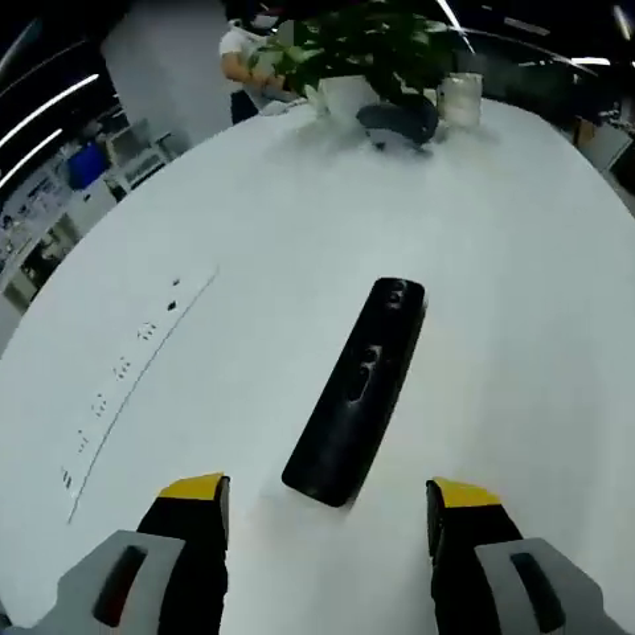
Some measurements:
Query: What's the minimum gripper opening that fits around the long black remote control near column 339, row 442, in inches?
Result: ~1.6 in
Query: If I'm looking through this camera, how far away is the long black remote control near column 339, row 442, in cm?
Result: ~14.0 cm
